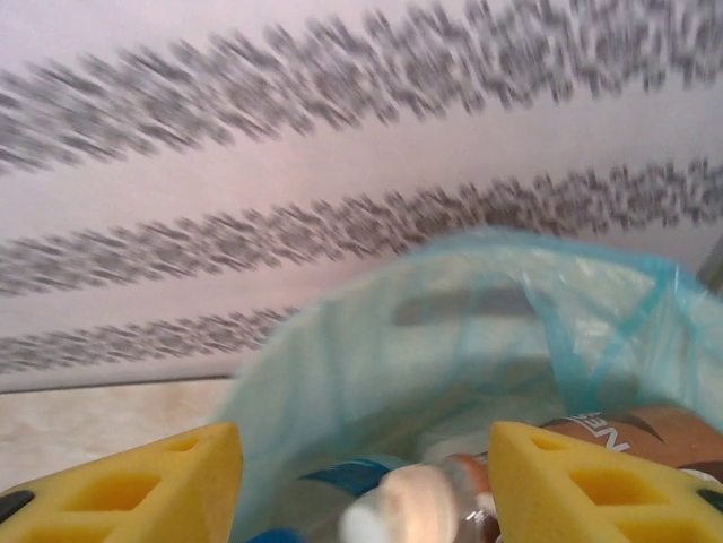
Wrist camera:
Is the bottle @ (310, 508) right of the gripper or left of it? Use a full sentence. Relative to the gripper, the bottle @ (310, 508) is on the left.
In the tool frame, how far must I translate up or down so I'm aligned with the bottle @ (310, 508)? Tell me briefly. Move 13.3 cm down.
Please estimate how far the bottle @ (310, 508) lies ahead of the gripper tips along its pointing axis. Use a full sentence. Counting only the direction the gripper points, the bottle @ (310, 508) is ahead of the jaw tips by 8.3 cm.
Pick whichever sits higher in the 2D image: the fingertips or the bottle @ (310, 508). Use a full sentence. The fingertips are higher in the 2D image.
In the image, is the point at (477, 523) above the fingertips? No.
